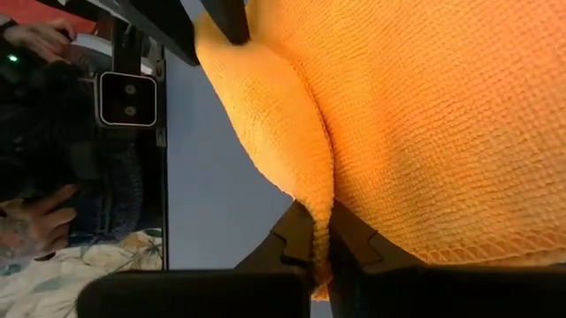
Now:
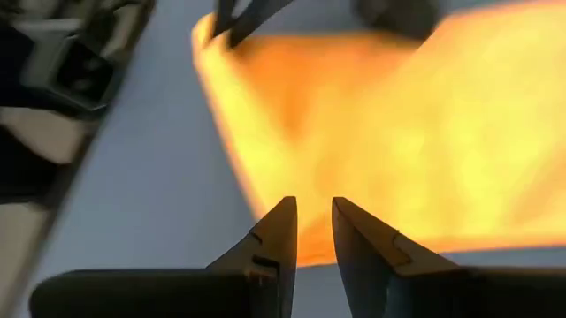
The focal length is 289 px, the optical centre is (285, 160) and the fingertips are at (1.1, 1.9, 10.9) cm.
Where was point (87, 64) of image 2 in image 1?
[128, 90]
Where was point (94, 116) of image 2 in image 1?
[158, 133]
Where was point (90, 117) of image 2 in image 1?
[157, 132]
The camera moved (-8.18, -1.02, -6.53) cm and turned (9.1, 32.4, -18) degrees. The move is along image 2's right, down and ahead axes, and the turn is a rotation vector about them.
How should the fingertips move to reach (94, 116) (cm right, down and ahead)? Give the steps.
In image 1: (158, 133)
Lens distortion: small
With the camera's turn undone = (158, 133) rotated by (-9.1, -32.4, 18) degrees = (-113, 81)
Disparity in x = -113 - 94 = -207 px
Pixels from centre = -113 - 285 = -398 px
Depth = (focal length × move right - pixels from centre × move ahead) / disparity = (289 × (-8.18) - (-398) × (-6.53)) / (-207) = (-2364.02 - 2598.94) / (-207) = -4962.96 / (-207) = 24.0 cm
Right of the camera ≈ -16.1 cm
Down from the camera ≈ -3.7 cm
From the fingertips = (right, down, depth) - fingertips = (-16.1, -3.7, 24.0) - (1.1, 1.9, 10.9) = (-17.2, -5.6, 13.1) cm
Between the fingers? no
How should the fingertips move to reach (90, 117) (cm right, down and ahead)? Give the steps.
In image 1: (157, 132)
Lens distortion: small
With the camera's turn undone = (157, 132) rotated by (-9.1, -32.4, 18) degrees = (-115, 79)
Disparity in x = -115 - 90 = -205 px
Pixels from centre = -115 - 285 = -400 px
Depth = (focal length × move right - pixels from centre × move ahead) / disparity = (289 × (-8.18) - (-400) × (-6.53)) / (-205) = (-2364.02 - 2612) / (-205) = -4976.02 / (-205) = 24.3 cm
Right of the camera ≈ -16.6 cm
Down from the camera ≈ -3.7 cm
From the fingertips = (right, down, depth) - fingertips = (-16.6, -3.7, 24.3) - (1.1, 1.9, 10.9) = (-17.7, -5.6, 13.4) cm
Between the fingers? no
